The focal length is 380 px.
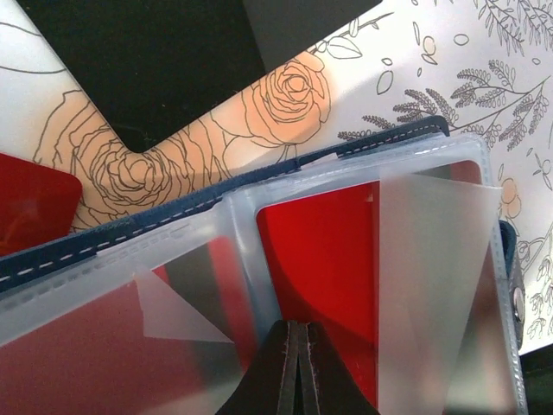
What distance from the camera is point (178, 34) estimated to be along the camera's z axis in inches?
3.24

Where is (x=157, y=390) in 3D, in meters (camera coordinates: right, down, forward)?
(-0.023, 0.036, 0.073)

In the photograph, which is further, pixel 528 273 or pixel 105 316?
pixel 528 273

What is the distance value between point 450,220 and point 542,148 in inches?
3.99

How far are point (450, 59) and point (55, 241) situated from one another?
126 mm

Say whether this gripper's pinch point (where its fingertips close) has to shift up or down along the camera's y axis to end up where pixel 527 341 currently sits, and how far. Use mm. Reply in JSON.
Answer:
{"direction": "down", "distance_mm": 25}

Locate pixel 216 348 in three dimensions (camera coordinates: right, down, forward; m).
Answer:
(-0.013, 0.030, 0.081)

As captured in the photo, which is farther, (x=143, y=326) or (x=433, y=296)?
(x=433, y=296)

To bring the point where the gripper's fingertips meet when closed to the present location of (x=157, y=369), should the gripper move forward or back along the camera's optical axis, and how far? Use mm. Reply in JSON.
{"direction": "back", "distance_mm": 22}

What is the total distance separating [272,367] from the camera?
67 mm

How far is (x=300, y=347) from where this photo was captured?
7.7 cm

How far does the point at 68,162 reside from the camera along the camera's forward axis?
76 millimetres

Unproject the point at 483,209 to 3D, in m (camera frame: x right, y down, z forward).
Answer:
(0.047, 0.001, 0.083)

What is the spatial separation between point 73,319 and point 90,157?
0.032m

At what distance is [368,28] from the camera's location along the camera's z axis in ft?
0.349

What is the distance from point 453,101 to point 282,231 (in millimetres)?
82

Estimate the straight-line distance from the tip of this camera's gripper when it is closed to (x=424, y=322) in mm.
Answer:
33

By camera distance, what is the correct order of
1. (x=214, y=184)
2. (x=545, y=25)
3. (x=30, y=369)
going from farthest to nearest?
(x=545, y=25), (x=214, y=184), (x=30, y=369)

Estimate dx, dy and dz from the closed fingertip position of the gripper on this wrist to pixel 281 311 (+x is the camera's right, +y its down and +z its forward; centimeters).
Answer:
(-0.5, -0.9, -0.4)

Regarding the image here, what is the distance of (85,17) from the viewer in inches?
2.92

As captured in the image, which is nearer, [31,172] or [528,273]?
[31,172]

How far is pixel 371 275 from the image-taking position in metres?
0.094

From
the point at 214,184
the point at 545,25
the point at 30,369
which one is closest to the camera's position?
the point at 30,369

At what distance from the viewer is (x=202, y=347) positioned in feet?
0.259

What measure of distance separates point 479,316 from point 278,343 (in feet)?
0.176

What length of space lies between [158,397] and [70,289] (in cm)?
2.7

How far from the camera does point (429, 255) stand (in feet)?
0.298
